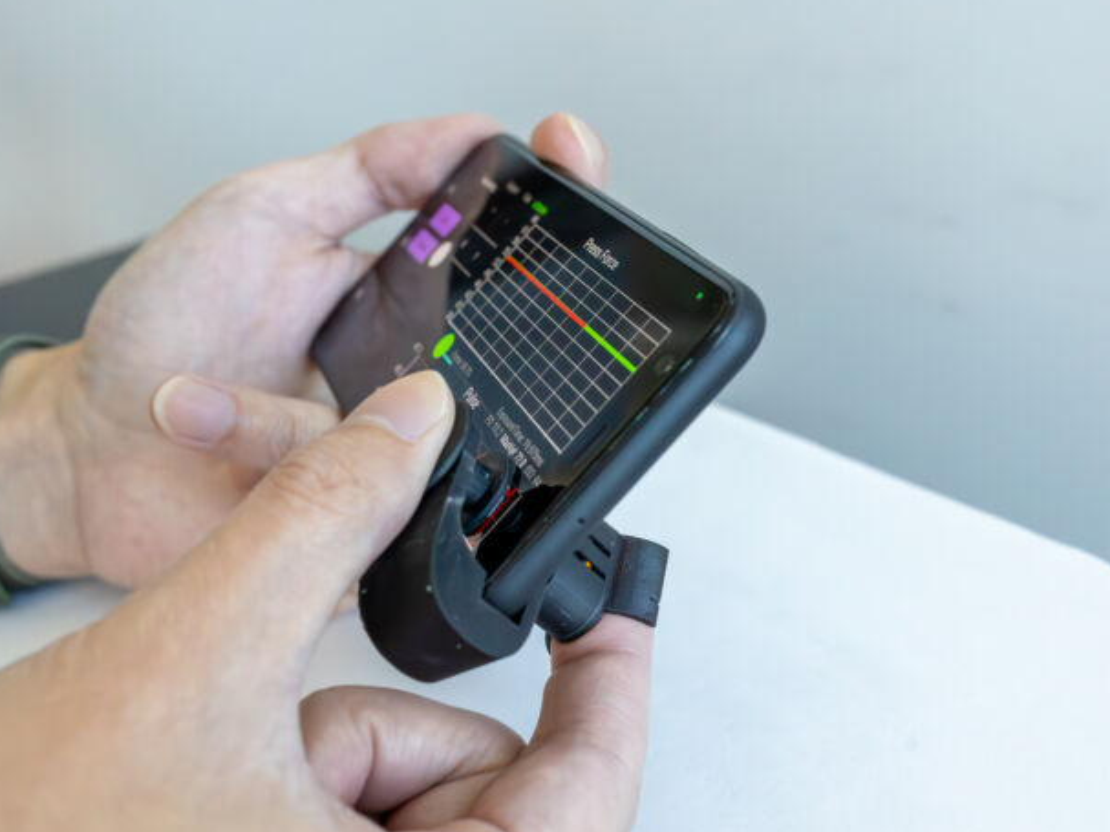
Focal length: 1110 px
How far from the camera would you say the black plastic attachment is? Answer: 7.5 inches
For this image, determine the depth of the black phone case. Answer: 8.0 inches
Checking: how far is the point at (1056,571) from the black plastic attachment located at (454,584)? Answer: 6.5 inches
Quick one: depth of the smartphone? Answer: 9.1 inches
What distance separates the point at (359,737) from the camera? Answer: 7.5 inches
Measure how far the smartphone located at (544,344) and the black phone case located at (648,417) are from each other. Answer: 1.5 inches
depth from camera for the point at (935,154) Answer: 12.5 inches
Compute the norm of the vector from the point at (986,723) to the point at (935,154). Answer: 6.5 inches
